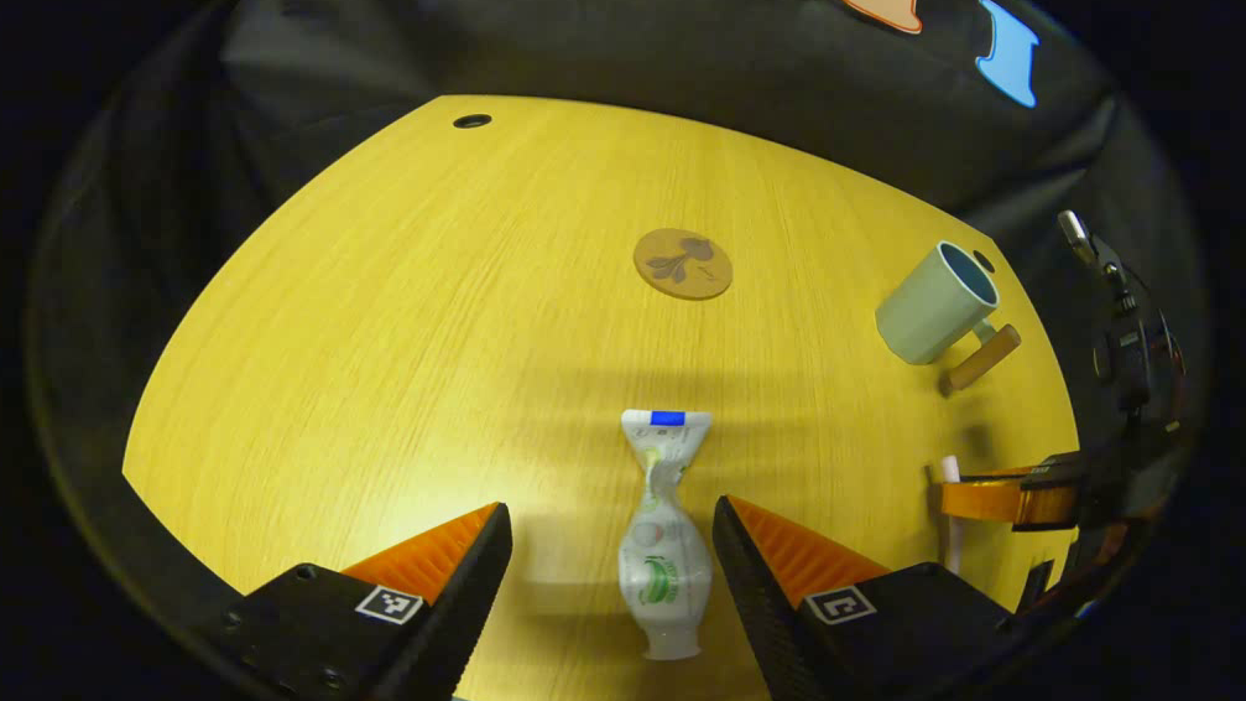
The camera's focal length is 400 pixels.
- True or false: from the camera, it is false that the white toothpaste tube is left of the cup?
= false
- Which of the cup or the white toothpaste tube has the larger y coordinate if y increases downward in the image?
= the white toothpaste tube
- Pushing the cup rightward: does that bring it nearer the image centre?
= no
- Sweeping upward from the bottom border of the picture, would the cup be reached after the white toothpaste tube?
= yes
